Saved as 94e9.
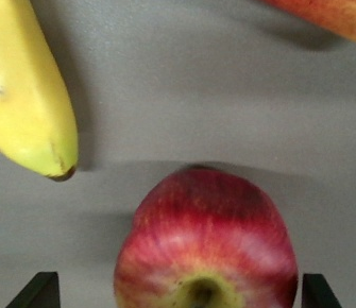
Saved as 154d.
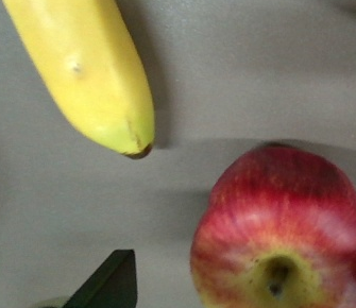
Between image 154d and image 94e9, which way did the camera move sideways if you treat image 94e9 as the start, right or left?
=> left
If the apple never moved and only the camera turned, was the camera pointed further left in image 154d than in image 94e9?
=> yes
